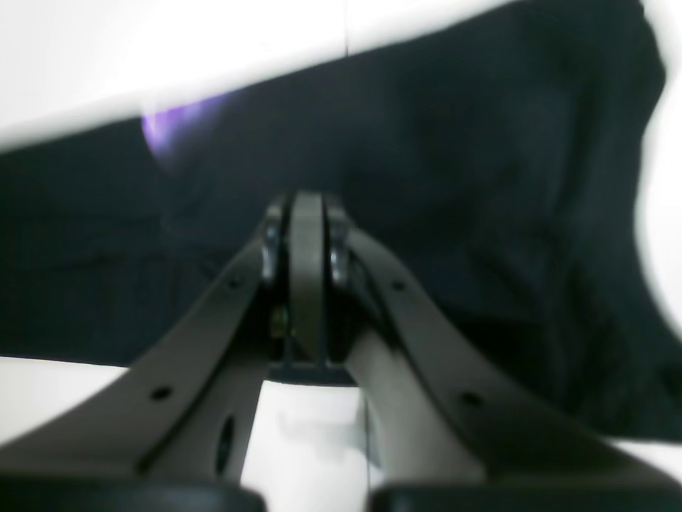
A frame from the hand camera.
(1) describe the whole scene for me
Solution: a large dark cloth lies across a bright white surface, with some folds and wrinkles on the right side. a gripper with dark fingers comes in from the bottom of the view, and there's a small purple patch near the cloth's upper left edge. the image is fairly blurry.
(2) What is the distance between the camera and the black cloth at 462,177 (millimeters)? Roughly is fine. Reply in plain English.
Solution: Maybe 211mm.
(3) The spot at 285,72 and the black cloth at 462,177: distance (millimeters)? Roughly is fine. Reply in plain English.
Solution: Estimated: 116mm.
(4) Depth estimate for the spot at 590,299, please. In millimeters, please. Roughly is fine. Reply in plain English.
Solution: Close to 200mm.
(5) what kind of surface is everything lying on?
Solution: a plain white surface
(6) What's the distance to the spot at 307,41 from the camera position (millimeters)? Roughly is fine. Reply in plain English.
Solution: The spot at 307,41 sits about 219mm away.
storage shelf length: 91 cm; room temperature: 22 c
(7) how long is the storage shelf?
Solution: 91 cm
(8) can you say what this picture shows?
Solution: a robot gripper reaches over a dark piece of fabric spread out on a bright white surface.
